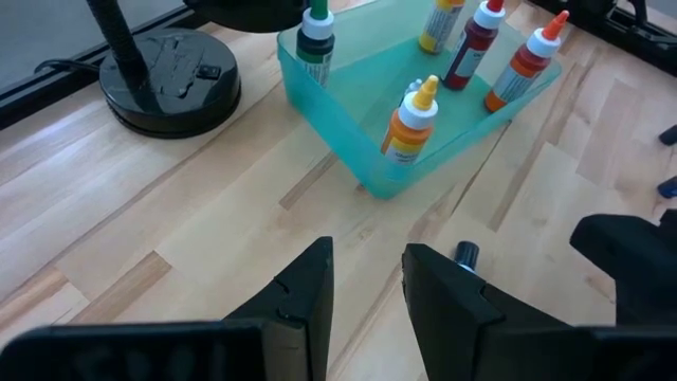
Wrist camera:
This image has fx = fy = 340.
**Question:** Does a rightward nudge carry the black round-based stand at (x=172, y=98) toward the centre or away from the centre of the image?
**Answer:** Toward the centre.

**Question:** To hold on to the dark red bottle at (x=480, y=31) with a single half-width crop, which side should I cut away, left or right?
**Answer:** Left.

